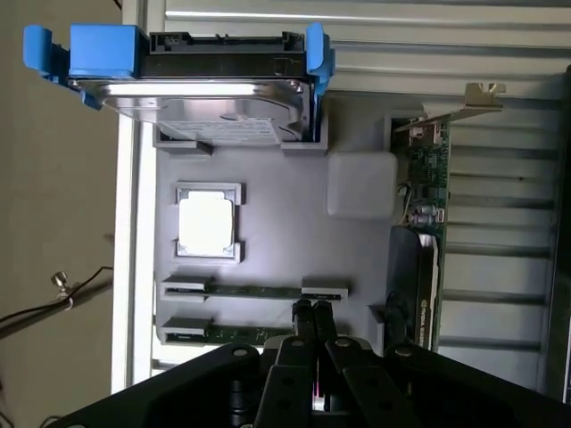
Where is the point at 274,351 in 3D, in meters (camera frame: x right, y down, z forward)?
(-0.003, 0.044, 0.116)

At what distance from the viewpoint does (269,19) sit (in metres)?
0.290

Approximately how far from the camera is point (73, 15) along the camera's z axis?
1173 mm

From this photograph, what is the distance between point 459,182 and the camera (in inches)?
11.23

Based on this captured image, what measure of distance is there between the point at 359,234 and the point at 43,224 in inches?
51.04

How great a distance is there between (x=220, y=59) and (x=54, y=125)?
133.2 centimetres

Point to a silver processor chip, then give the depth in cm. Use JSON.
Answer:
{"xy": [208, 223], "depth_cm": 27.6}

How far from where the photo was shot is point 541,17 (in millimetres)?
274

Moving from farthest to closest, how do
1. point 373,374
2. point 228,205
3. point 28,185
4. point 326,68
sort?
point 28,185 > point 228,205 > point 326,68 > point 373,374

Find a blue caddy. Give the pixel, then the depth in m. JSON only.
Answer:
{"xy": [105, 51], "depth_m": 0.134}

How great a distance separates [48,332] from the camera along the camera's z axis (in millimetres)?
1223

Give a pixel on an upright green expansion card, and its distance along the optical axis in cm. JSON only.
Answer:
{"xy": [426, 214], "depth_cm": 21.5}

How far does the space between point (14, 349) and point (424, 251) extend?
1536 millimetres

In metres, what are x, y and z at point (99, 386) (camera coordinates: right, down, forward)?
(-0.650, 0.592, 1.218)

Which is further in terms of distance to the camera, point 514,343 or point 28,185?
point 28,185

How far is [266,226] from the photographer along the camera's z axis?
0.287 metres

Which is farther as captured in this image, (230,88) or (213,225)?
(213,225)

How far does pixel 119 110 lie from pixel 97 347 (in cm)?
129.0

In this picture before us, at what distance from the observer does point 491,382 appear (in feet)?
0.283

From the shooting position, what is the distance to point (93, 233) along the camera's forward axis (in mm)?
1195
